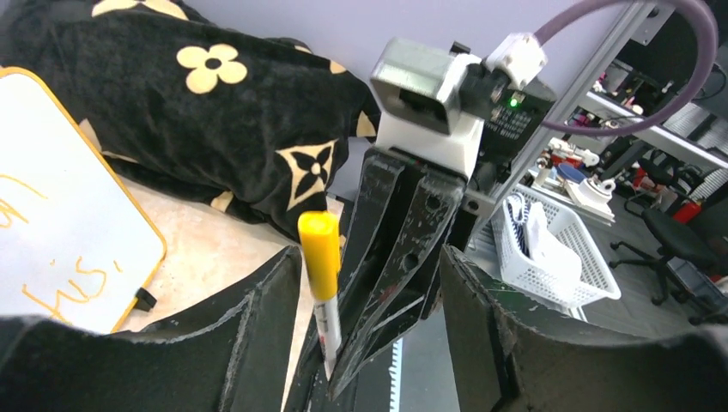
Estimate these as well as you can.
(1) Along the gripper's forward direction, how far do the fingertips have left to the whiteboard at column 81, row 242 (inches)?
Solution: Around 6.0 inches.
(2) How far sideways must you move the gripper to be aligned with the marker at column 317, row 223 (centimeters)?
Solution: 1.7 centimeters to the left.
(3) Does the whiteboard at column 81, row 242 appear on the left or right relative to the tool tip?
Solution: Left.
